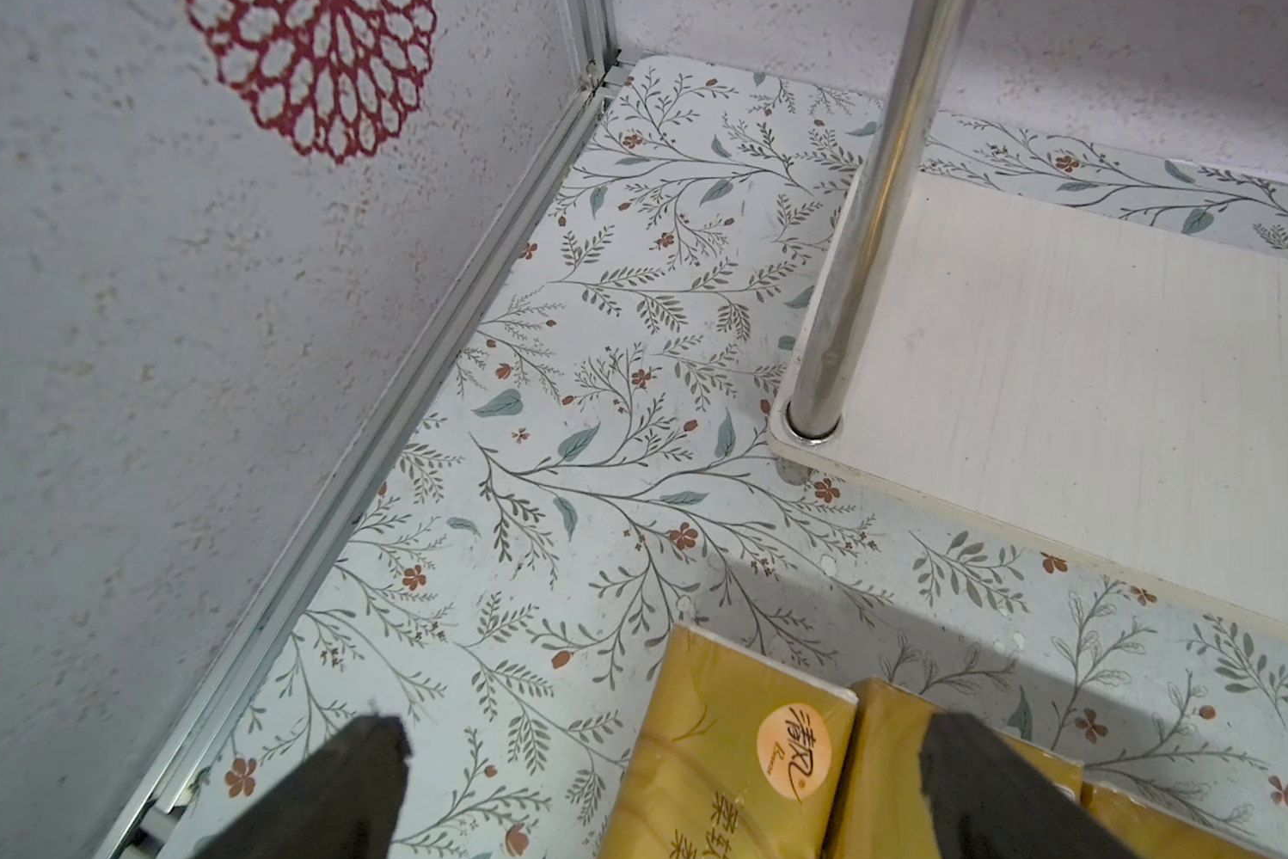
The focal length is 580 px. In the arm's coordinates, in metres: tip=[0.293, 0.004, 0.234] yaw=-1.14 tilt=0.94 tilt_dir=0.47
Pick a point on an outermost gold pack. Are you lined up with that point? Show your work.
Outermost gold pack: pixel (709, 850)
Where the gripper would land if it went straight down: (699, 737)
Gap right in the picture ≈ 0.004 m
Gap up in the picture ≈ -0.035 m
Picture right, in the arm's axes = (cos(yaw), sin(yaw)) = (cos(-1.14), sin(-1.14)) = (0.418, -0.909)
Picture up, in the arm's axes = (-sin(yaw), cos(yaw)) = (0.909, 0.418)
Move = gap right × picture right + gap up × picture up = 0.004 × (0.418, -0.909) + (-0.035) × (0.909, 0.418) = (-0.030, -0.018) m
Target = tip + move = (0.293, 0.004) + (-0.030, -0.018) = (0.263, -0.014) m
Distance to move = √((-0.030)² + (-0.018)²) = 0.035 m
Lined up (within 0.02 m)? 0.035 ≥ 0.02, so no
